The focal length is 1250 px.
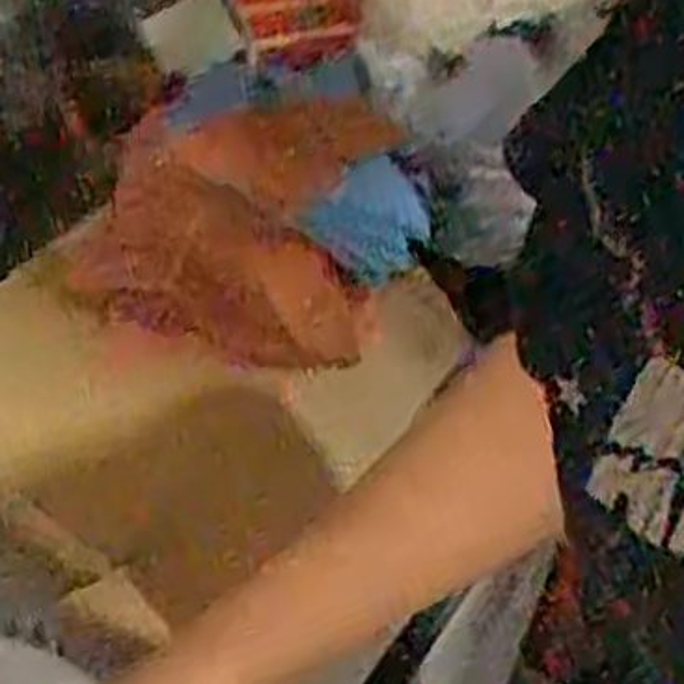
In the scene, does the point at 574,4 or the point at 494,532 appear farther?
the point at 574,4

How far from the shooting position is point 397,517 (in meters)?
0.526

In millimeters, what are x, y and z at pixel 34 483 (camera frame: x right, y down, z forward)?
(-191, 88, 759)

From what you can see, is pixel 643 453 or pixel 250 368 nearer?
pixel 643 453

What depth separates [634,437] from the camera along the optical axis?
40.9cm

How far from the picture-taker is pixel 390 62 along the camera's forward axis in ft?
2.711

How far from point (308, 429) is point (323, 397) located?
0.080 feet

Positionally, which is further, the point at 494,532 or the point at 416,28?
the point at 416,28

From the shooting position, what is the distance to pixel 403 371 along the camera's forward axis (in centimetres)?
84.3

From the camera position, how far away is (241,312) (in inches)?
30.34

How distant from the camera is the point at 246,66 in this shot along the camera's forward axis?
890 mm

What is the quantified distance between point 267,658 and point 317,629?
2.4 centimetres

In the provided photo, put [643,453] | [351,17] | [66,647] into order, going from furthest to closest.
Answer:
[351,17] > [66,647] > [643,453]

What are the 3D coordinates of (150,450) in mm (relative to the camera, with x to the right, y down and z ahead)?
(-122, 69, 782)

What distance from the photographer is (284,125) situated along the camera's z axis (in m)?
0.802

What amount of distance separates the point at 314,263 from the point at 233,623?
1.001 ft

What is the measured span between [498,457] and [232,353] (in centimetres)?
29.1

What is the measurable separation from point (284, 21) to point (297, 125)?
13.3 cm

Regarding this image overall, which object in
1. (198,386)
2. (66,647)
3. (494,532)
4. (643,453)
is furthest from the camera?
(198,386)

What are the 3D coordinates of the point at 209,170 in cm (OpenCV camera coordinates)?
(-8.1, -10.4, 76.0)

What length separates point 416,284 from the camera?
81.3 centimetres

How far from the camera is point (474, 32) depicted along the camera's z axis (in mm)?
820

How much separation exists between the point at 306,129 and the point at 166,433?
0.695ft
